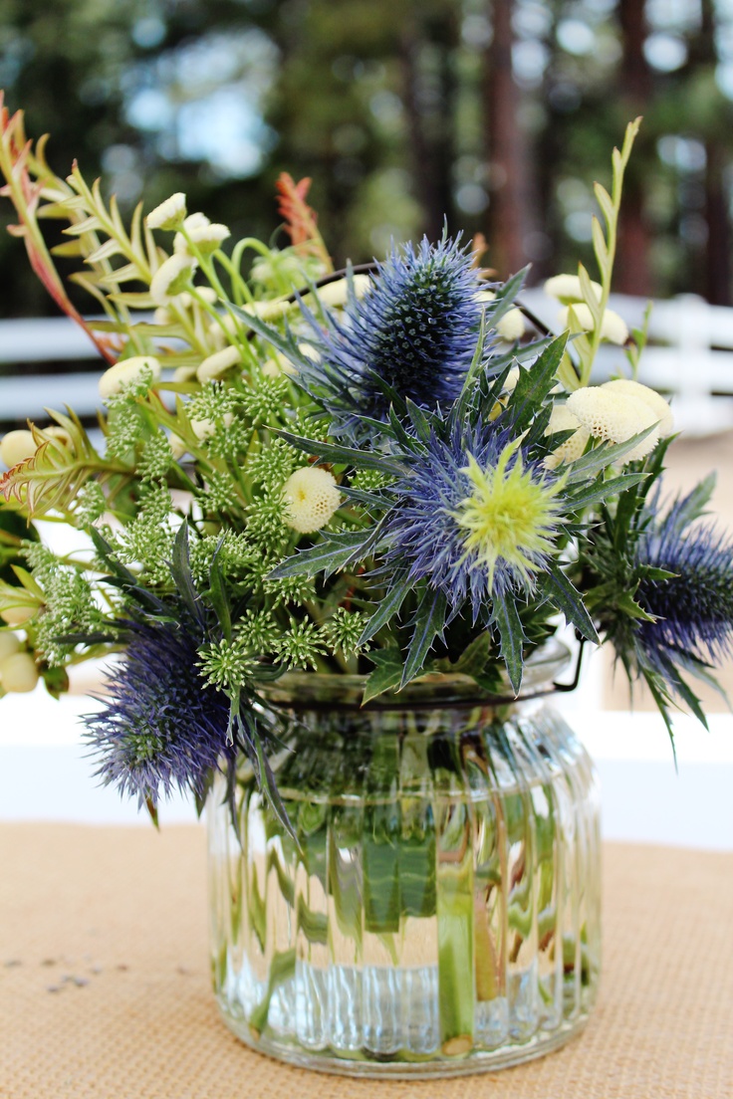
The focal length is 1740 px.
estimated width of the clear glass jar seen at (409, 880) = 11.0 cm
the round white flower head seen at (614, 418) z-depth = 39.5 cm
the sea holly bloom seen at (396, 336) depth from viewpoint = 40.4 cm
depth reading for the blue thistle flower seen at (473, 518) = 36.3 cm
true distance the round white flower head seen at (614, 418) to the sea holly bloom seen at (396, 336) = 5.4 cm
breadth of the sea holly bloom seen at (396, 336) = 4.0 cm
